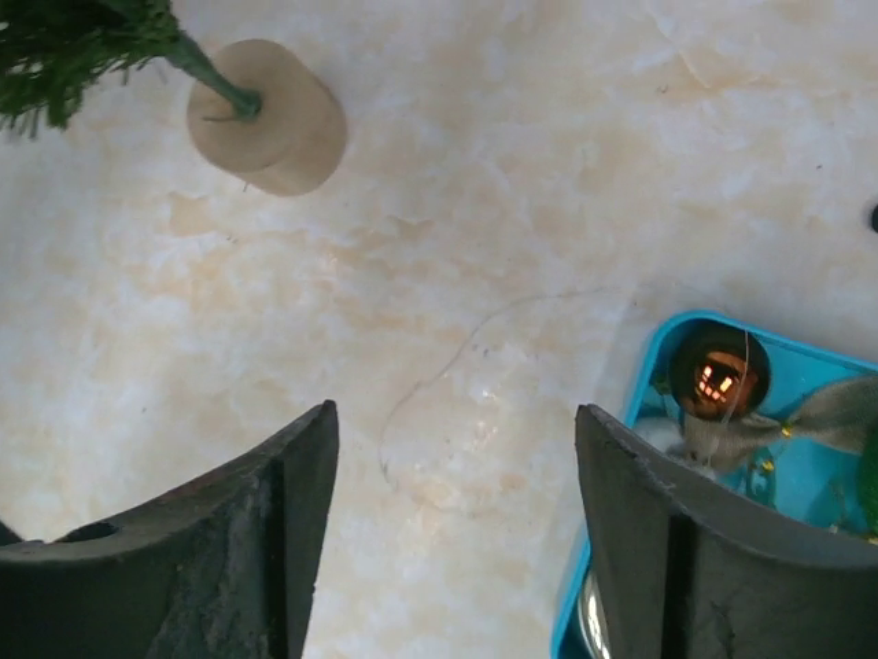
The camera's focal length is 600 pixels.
Which horizontal way, in image terms, does the tree at pixel (0,58) need to be moved to align with the gripper? -> Right.
gripper goes 19 centimetres forward, fingertips short of the tree at pixel (0,58)? -> No.
